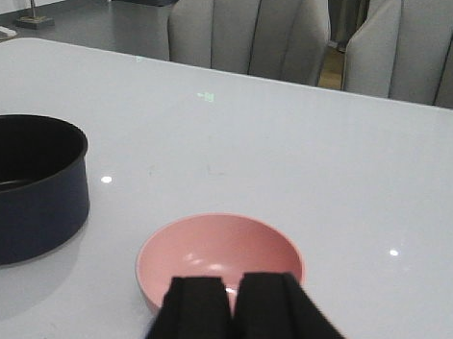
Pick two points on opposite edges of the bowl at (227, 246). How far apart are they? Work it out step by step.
Actual size ~ 13.3 cm
Edges: (136, 263), (301, 259)
Apparent size = sqrt((301 - 136)**2 + (263 - 259)**2) = 165 px
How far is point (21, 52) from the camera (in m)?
1.027
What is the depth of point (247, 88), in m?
0.892
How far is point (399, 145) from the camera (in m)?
0.706
